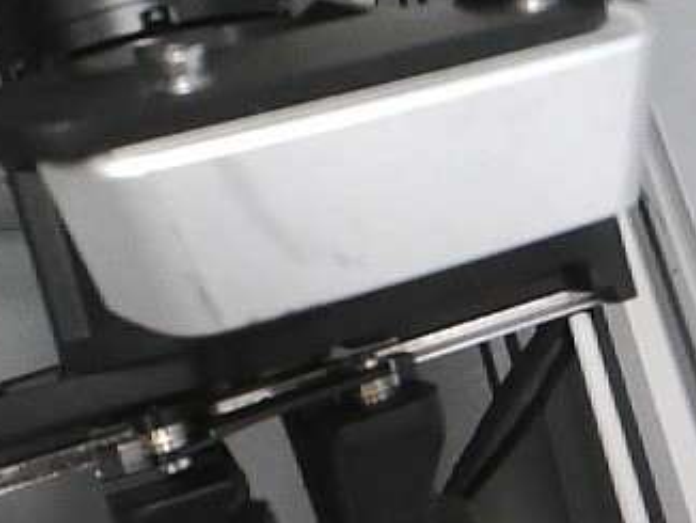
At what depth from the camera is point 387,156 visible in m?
0.105

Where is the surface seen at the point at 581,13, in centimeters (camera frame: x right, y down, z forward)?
(2.3, -2.4, 10.5)

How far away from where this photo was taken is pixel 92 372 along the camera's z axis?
174 millimetres

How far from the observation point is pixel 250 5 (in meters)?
0.174

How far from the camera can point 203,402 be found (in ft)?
0.604

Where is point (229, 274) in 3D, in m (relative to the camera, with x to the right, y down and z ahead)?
(-0.012, 0.001, 0.108)

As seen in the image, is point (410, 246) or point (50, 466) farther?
point (50, 466)

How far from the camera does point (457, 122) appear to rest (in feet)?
0.346

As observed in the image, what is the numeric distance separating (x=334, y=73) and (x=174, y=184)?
1.9 centimetres

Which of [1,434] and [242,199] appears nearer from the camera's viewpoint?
[242,199]

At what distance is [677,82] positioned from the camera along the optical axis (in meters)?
0.395

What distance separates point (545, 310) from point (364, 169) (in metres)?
0.104

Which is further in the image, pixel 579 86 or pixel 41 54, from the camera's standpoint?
pixel 41 54

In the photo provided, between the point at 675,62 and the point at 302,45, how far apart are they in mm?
319

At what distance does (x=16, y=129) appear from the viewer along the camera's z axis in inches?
4.28

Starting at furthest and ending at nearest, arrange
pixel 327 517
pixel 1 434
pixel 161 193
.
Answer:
1. pixel 327 517
2. pixel 1 434
3. pixel 161 193

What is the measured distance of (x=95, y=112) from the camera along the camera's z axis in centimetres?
10.3

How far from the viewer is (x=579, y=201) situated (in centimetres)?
11.6

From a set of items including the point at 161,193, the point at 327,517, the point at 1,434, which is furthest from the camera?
the point at 327,517

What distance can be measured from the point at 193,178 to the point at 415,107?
0.075ft

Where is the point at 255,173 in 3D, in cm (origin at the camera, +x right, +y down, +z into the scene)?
(-0.9, -0.8, 10.1)

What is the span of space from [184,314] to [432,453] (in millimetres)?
96

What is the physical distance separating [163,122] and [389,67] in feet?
0.074
